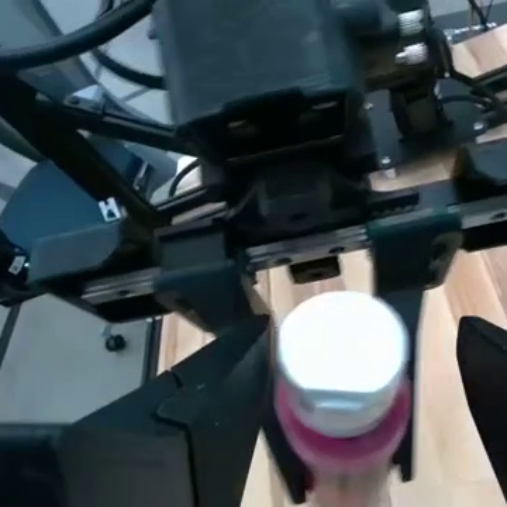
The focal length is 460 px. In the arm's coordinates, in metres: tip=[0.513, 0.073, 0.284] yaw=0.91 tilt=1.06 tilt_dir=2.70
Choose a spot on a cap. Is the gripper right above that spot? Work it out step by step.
Cap: at (341, 345)
Going straight down, the gripper lands at: (367, 333)
Gap right in the image ≈ -0.002 m
Gap up in the image ≈ -0.009 m
Image right, in the arm's axes = (cos(yaw), sin(yaw)) = (cos(0.91), sin(0.91)) = (0.614, 0.790)
Image up, in the arm's axes = (-sin(yaw), cos(yaw)) = (-0.790, 0.614)
Move = gap right * image right + gap up * image up = -0.002 * (0.614, 0.790) + (-0.009) * (-0.790, 0.614) = (0.006, -0.007) m
New position = tip + move = (0.513, 0.073) + (0.006, -0.007) = (0.519, 0.066) m
Distance to move = sqrt(0.006^2 + (-0.007)^2) = 0.009 m
Lined up (within 0.02 m)? 0.009 < 0.02, so yes
